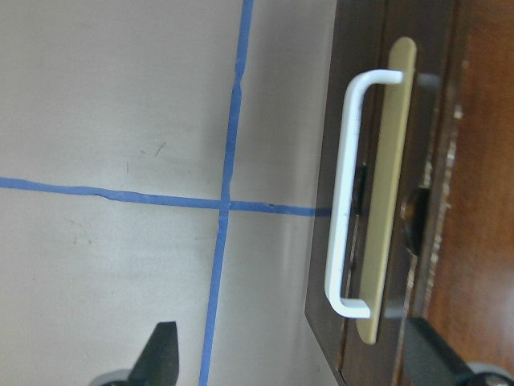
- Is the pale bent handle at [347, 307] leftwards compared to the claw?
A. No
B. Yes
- A
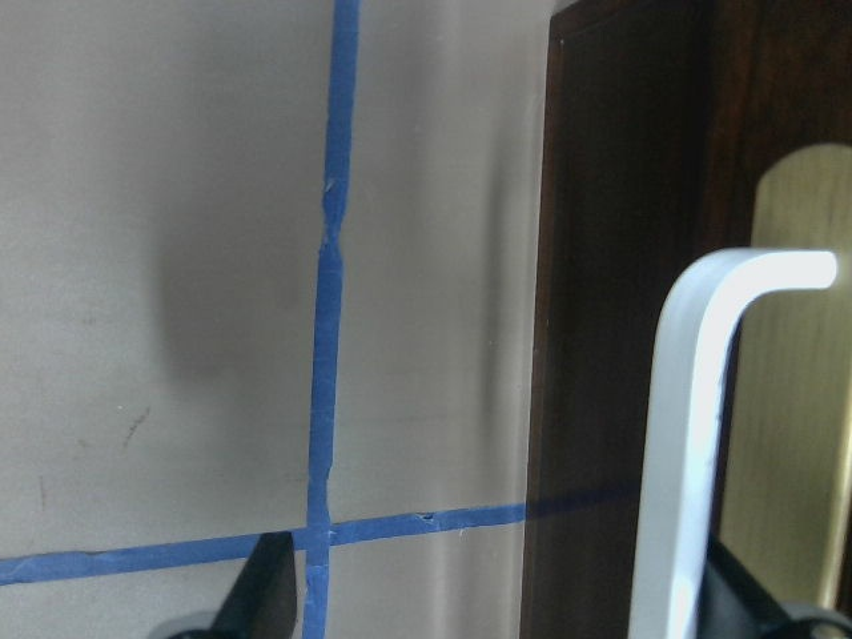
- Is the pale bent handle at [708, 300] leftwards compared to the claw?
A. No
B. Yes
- A
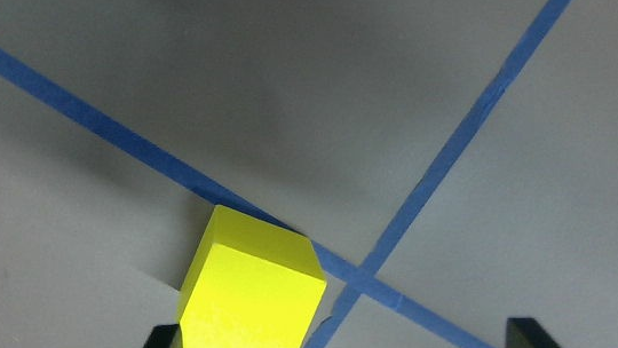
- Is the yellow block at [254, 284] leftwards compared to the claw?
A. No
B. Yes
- B
